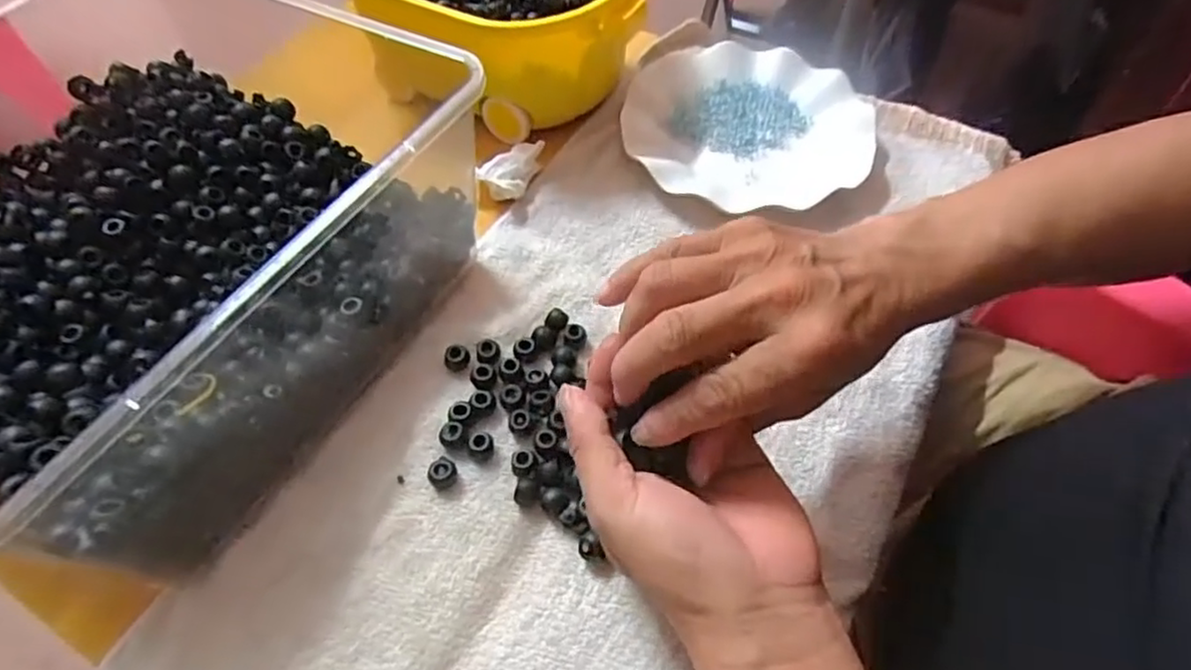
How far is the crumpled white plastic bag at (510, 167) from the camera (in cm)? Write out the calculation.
Endpoints: (478, 181), (544, 142)
Actual size: about 5.5 cm
Size in pixels = sqrt((544 - 478)^2 + (181 - 142)^2) = 77 px
Focal length: about 670 px
Depth = focal length * actual size / size in pixels = 670 * 5.5 / 77 = 47.9 cm
